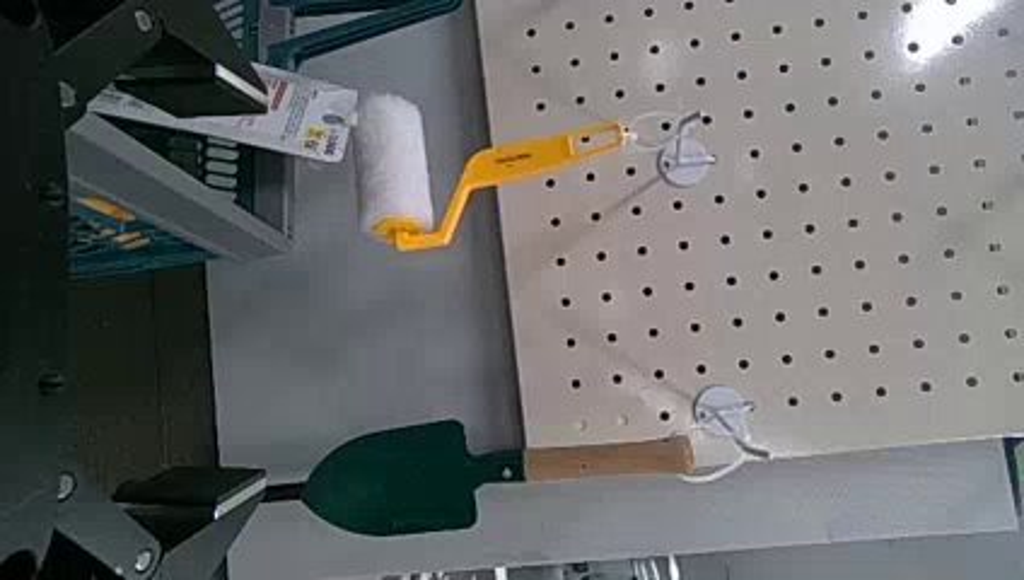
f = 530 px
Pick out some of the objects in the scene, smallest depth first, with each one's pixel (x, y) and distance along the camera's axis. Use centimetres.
white product package: [310, 119], 29.5 cm
white pegboard: [848, 262], 35.6 cm

